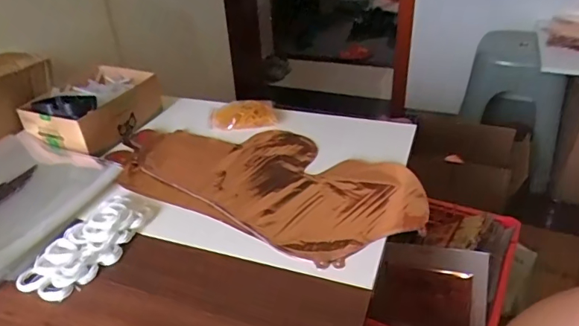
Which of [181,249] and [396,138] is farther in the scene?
[396,138]

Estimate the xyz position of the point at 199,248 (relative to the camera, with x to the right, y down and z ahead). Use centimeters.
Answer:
(-10.2, 9.7, 51.3)

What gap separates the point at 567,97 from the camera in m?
1.931

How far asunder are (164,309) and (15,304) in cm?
15.6

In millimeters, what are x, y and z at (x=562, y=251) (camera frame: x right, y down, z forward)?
(957, 313, 1648)

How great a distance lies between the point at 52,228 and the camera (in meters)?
0.549

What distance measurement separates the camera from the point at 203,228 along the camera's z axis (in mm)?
539

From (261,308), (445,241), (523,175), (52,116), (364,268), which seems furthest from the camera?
(523,175)

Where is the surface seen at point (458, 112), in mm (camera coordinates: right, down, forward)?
(978, -295, 2699)

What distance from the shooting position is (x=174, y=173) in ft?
2.102

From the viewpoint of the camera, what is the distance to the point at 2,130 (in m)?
0.658

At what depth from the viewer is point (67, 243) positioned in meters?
0.505

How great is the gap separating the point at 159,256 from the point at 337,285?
198 mm

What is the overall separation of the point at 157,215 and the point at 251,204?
14.0 cm

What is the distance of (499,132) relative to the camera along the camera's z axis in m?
1.704

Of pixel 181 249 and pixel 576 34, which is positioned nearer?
pixel 181 249

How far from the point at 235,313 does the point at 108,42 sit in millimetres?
667

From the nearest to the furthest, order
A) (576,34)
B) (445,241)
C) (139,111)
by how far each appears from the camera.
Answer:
(139,111) < (445,241) < (576,34)

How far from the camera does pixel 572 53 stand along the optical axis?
199.7 cm

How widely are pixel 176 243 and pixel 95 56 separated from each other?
0.560 meters

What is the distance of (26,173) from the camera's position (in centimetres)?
62.1

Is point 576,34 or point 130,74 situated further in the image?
point 576,34

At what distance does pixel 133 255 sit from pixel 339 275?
22.8cm
